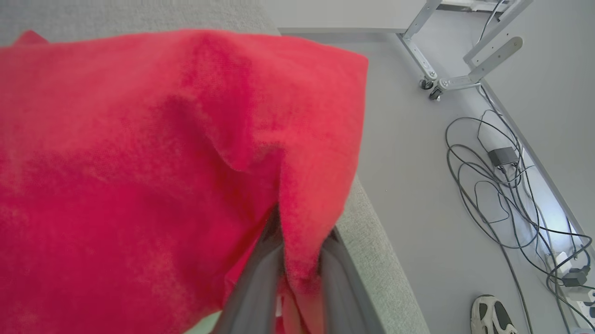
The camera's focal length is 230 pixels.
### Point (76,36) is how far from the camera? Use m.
0.157 metres

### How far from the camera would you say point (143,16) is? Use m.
0.187 metres

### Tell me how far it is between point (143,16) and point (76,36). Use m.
0.054 metres

